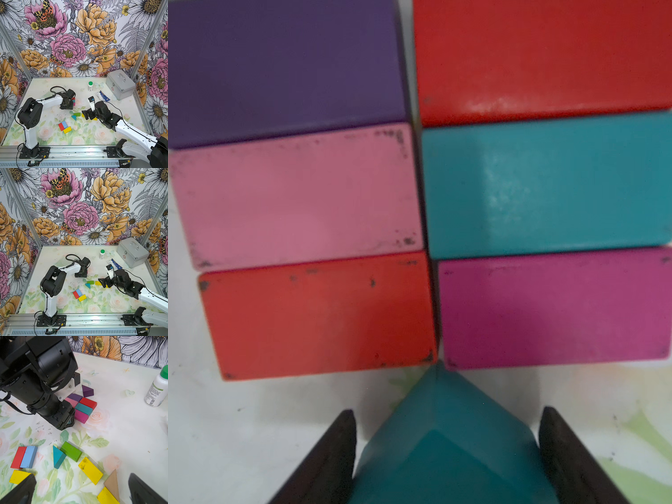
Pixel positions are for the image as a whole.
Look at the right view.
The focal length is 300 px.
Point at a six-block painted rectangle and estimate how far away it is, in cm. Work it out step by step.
Location: (295, 198)
Opposite edges: (180, 214), (416, 185)
Apparent span = √((416 − 180)² + (214 − 185)²) = 238 px
True span ≈ 6.2 cm
Distance = focal length × true span ÷ apparent span = 300 × 6.2 ÷ 238 = 7.8 cm
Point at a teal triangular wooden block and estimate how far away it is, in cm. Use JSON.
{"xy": [448, 463], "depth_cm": 7.0}
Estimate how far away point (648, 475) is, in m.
0.104
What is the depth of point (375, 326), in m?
0.082
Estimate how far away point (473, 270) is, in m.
0.079
